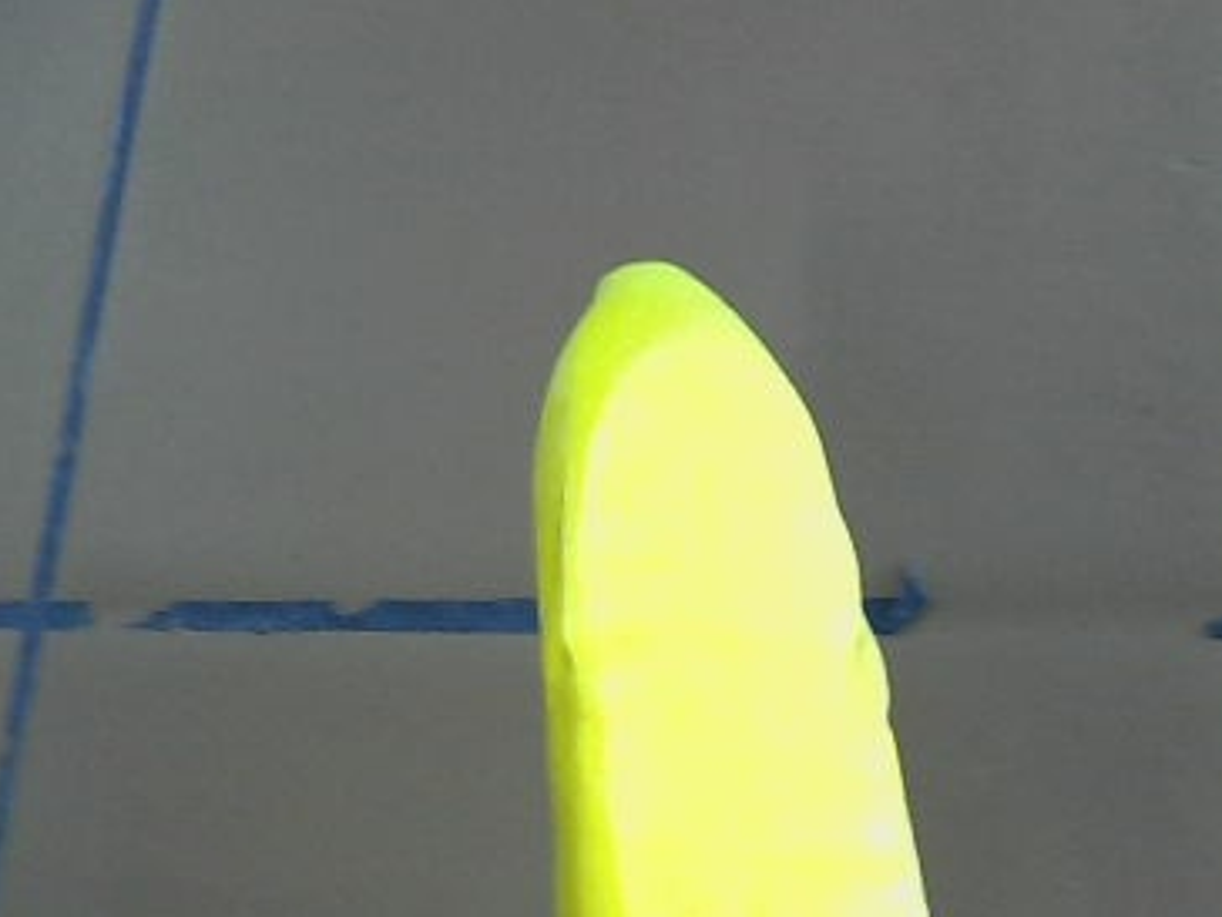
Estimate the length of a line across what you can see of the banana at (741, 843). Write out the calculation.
Real size ≈ 3.3 cm
Opposite edges: (560, 860), (907, 829)
Size in the image = √((907 - 560)² + (860 - 829)²) = 348 px
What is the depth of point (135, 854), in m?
0.489
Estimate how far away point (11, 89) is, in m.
0.612
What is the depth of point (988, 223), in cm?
41.6
